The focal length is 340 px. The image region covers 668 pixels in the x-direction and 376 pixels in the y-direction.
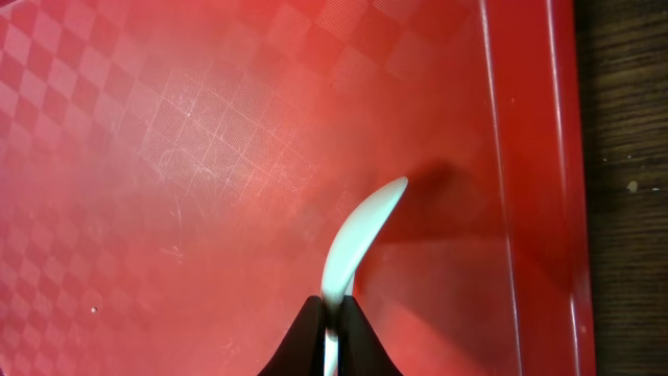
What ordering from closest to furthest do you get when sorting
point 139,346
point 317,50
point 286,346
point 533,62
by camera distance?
1. point 286,346
2. point 533,62
3. point 317,50
4. point 139,346

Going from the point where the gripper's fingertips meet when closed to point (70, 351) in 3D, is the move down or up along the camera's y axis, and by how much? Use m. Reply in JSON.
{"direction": "down", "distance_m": 0.050}

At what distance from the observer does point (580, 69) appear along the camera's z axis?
0.295 feet

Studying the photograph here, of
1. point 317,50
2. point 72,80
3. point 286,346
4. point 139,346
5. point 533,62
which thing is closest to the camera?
point 286,346

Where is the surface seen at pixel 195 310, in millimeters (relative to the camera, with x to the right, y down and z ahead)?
(-57, 52, 142)

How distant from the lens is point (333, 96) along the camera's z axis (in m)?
0.107

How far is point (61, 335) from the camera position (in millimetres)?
171

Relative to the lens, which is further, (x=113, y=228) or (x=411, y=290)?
(x=113, y=228)

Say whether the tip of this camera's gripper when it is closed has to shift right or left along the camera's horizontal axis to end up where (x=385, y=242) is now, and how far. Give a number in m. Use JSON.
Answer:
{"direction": "right", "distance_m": 0.018}

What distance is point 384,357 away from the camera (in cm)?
6.1

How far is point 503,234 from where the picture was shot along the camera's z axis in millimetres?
102

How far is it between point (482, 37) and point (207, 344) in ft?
0.504

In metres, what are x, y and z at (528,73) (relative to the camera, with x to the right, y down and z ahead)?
(0.051, -0.029, 0.087)

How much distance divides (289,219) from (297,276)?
2.2cm

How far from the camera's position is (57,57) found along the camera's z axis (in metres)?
0.133

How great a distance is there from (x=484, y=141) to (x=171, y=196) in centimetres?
11.4

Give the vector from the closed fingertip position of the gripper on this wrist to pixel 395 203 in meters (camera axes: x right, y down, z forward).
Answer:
(0.020, -0.030, 0.010)

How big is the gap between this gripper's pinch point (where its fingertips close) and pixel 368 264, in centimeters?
2.6

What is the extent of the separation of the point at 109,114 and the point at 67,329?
0.380 ft

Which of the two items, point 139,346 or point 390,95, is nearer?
point 390,95

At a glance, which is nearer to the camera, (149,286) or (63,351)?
(149,286)

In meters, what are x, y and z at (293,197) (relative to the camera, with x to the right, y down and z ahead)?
(-0.013, 0.004, 0.118)

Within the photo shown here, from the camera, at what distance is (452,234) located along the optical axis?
10.6 cm

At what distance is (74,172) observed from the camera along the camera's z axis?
14.4 centimetres

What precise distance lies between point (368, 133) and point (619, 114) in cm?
6.8

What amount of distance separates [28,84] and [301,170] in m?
0.125

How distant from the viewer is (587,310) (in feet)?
0.303
